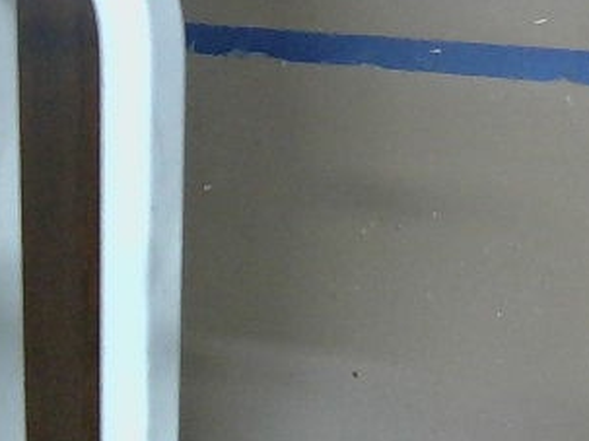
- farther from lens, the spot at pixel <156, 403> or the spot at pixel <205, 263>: The spot at pixel <205, 263>.
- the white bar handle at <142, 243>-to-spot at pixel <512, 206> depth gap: 138 millimetres.
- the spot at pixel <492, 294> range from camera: 277 millimetres.
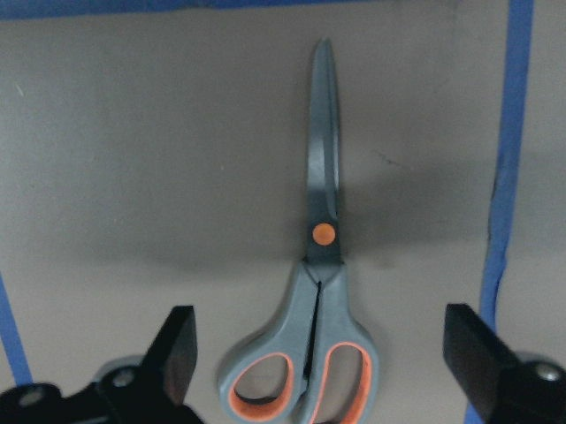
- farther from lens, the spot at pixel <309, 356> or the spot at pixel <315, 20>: The spot at pixel <309, 356>.
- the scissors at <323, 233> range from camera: 188 millimetres.
